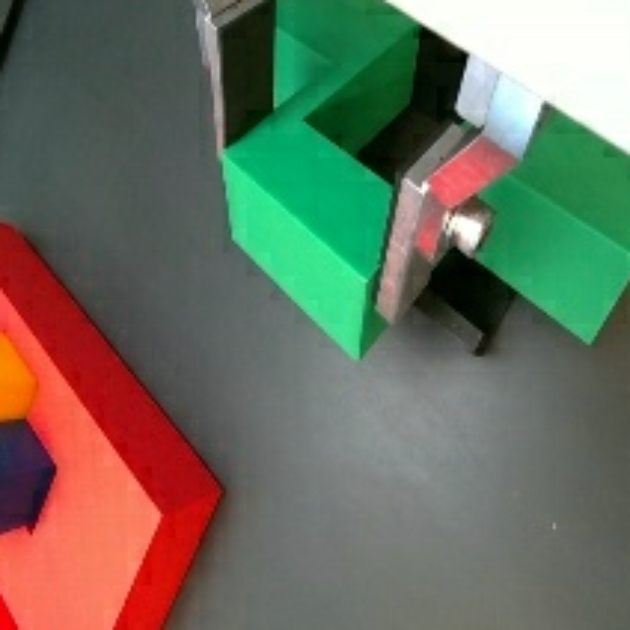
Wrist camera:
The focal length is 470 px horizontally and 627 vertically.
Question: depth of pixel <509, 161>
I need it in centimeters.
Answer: 10.4 centimeters

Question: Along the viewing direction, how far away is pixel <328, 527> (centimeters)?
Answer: 23.1 centimeters

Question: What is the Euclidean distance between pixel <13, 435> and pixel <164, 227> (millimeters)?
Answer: 119 millimeters

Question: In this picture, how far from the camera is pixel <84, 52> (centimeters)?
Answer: 31.9 centimeters

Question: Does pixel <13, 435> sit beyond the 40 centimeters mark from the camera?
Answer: nope

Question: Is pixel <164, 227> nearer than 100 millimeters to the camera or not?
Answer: nope

